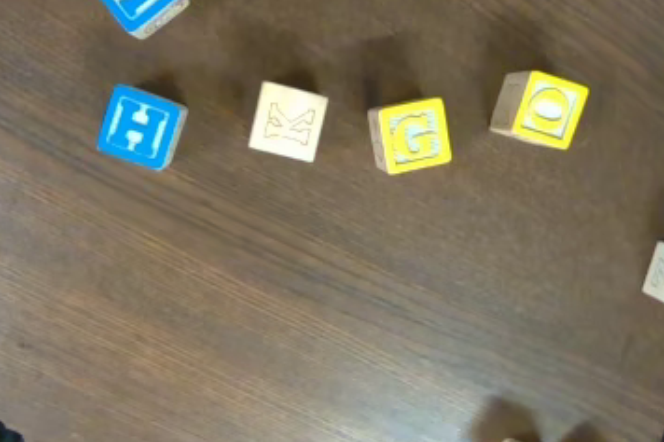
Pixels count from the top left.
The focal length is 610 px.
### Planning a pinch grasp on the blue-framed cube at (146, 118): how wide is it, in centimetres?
3.2cm

